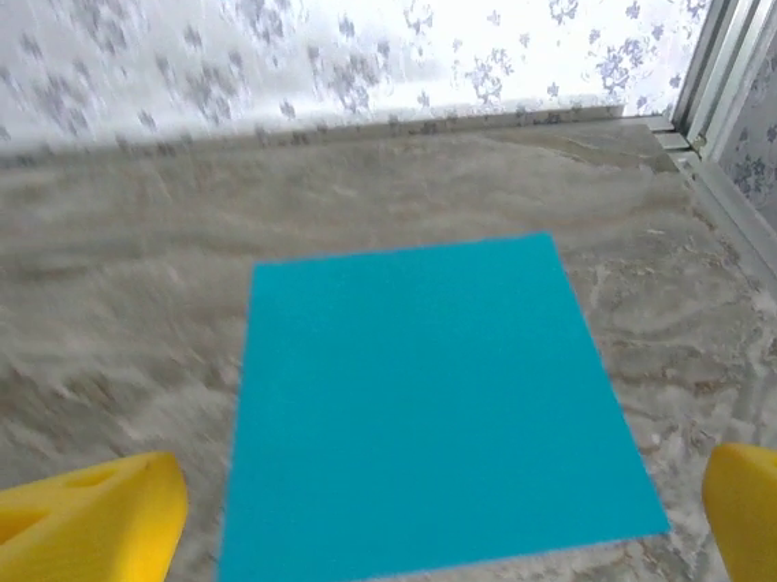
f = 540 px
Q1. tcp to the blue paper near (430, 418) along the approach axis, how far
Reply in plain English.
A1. Roughly 14.4 cm ahead of the tips.

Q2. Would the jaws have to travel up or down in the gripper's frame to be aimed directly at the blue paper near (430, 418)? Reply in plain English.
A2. Go down.

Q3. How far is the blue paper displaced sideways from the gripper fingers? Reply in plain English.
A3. Roughly 0.5 cm left.

